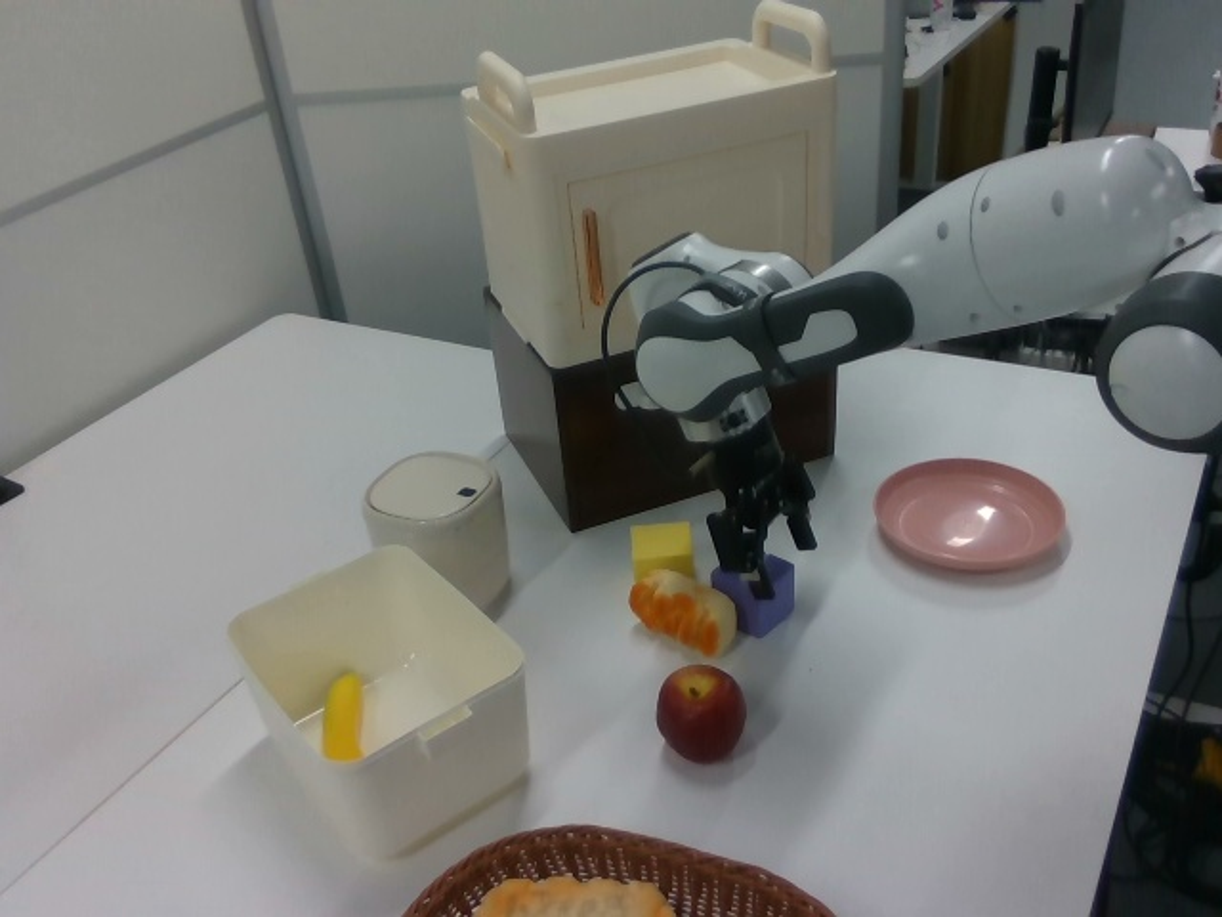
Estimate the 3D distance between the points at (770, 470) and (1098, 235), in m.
0.434
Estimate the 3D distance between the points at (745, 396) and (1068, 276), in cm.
37.2
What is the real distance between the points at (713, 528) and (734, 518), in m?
0.023
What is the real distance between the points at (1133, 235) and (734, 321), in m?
0.283
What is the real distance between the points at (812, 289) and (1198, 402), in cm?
27.5
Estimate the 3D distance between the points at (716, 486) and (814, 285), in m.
0.313
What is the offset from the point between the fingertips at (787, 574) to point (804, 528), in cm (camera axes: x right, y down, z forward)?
2.0, -4.4, 1.8
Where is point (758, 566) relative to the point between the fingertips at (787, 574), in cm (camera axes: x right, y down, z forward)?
-3.5, -1.3, -5.6
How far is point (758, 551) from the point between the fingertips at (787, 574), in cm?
6.9
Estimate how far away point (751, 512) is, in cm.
109.2
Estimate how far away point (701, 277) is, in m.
1.004
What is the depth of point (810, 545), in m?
1.171
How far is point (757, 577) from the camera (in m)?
1.096
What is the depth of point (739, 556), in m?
1.070
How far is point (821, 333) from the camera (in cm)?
82.3
